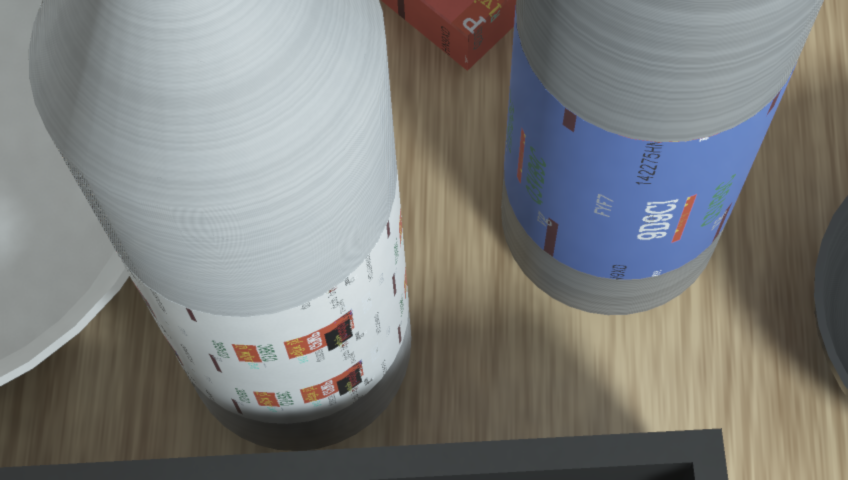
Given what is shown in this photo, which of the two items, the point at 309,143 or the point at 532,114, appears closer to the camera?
the point at 309,143

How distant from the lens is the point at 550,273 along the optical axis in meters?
0.562

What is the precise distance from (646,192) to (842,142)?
0.562 ft

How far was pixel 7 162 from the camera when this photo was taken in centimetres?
60.5

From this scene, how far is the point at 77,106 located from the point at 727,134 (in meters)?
0.198

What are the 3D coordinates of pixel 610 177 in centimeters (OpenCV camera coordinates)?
(5.9, -2.0, 46.5)

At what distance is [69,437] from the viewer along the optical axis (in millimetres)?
565

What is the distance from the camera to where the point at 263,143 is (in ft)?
1.110

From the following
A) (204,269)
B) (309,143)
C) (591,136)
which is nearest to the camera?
(309,143)

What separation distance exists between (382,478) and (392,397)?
0.286 feet

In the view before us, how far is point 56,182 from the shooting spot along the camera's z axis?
601mm

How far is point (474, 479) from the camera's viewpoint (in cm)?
48.8

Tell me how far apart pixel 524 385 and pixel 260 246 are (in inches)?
8.63

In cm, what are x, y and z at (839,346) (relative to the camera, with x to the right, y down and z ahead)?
(15.6, 4.0, 55.2)

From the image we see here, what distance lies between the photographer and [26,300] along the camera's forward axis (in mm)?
582

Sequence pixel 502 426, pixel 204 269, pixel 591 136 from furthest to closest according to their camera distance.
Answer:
pixel 502 426, pixel 591 136, pixel 204 269

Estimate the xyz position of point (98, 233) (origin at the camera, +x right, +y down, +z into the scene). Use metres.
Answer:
(-0.131, -0.003, 0.593)

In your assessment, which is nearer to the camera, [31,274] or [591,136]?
[591,136]

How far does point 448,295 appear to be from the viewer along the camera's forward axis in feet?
1.916

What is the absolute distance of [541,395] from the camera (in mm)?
568

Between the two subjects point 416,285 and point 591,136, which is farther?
point 416,285

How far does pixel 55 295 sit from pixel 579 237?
8.35 inches

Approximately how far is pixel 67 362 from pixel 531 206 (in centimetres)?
19.4
